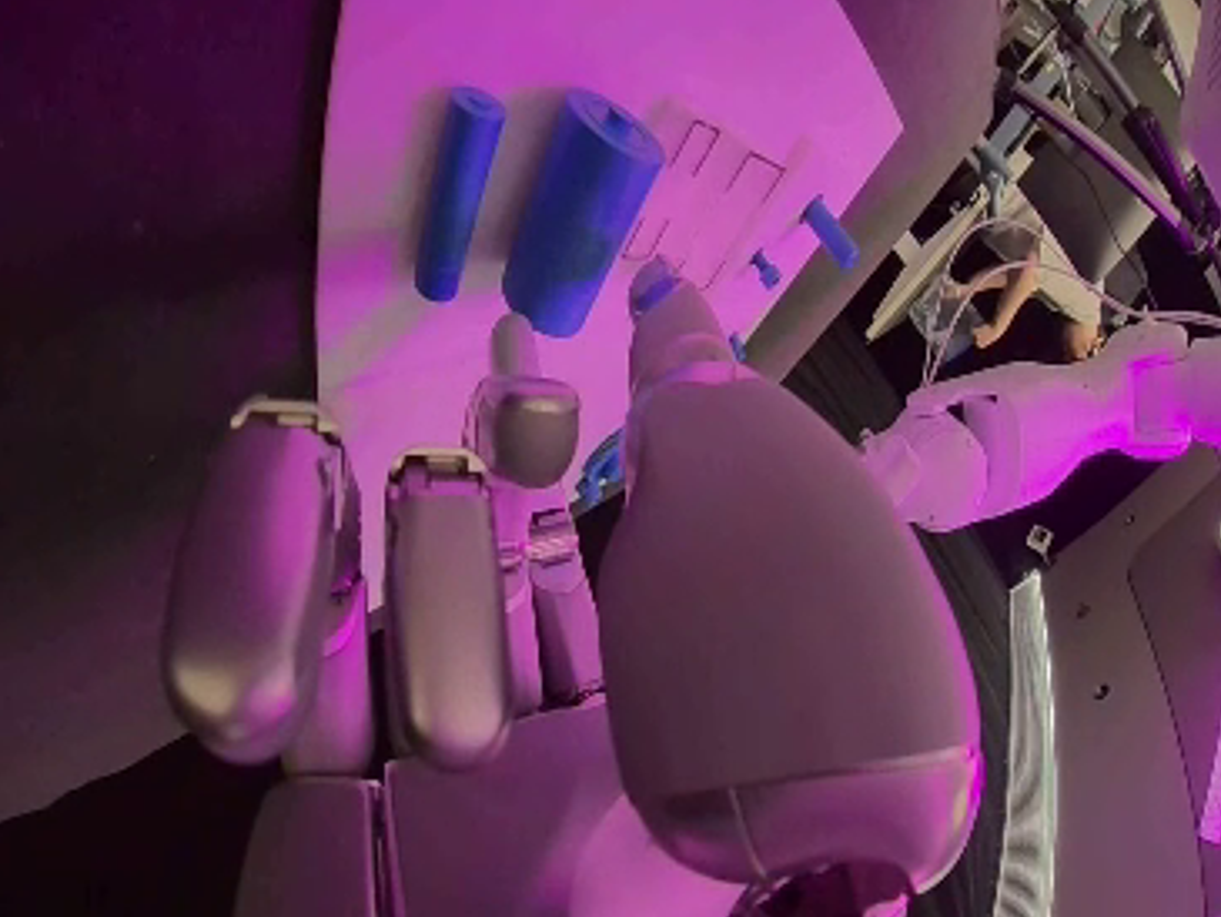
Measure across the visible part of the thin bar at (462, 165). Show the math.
Physical size ≈ 5.0 cm
Edge pixels: (431, 298), (480, 93)
Apparent size = √((480 − 431)² + (298 − 93)²) = 211 px
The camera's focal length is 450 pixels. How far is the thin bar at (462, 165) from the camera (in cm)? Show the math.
Distance = focal length × physical size / apparent size = 450 × 5.0 / 211 = 10.7 cm
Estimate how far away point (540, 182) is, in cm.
12.4
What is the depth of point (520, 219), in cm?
14.6
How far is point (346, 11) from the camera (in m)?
0.068
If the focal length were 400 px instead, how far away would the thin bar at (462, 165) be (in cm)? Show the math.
Distance = focal length × physical size / apparent size = 400 × 5.0 / 211 = 9.5 cm
